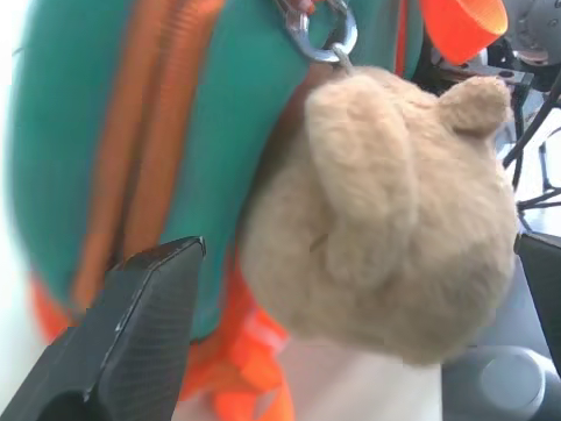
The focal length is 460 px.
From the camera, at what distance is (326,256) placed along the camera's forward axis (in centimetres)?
10.1

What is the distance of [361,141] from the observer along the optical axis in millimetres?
93

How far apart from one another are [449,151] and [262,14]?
51 millimetres

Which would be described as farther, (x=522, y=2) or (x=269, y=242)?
(x=522, y=2)

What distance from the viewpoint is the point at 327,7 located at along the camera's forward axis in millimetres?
103

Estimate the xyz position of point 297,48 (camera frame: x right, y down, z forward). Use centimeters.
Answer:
(0.4, -3.5, 10.0)

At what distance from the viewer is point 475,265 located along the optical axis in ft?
0.32

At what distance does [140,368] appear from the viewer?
2.68 inches

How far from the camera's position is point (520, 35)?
10.73 inches

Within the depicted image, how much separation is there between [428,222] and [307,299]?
0.107 ft

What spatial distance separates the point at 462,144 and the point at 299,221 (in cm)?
4.2

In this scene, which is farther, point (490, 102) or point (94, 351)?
point (490, 102)

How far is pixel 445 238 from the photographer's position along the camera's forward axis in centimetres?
9.6

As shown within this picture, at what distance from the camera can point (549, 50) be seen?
0.27 metres

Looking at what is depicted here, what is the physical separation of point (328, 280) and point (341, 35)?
5.8 cm

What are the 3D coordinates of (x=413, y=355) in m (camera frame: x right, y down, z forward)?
(0.031, 0.034, 0.106)

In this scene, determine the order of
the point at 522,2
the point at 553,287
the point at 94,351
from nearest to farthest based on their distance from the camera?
the point at 94,351 < the point at 553,287 < the point at 522,2

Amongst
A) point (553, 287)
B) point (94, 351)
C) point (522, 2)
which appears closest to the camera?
point (94, 351)

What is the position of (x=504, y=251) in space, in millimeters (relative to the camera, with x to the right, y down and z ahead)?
(51, 9, 101)

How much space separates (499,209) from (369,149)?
36 mm

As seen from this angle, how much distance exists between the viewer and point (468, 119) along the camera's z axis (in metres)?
0.10
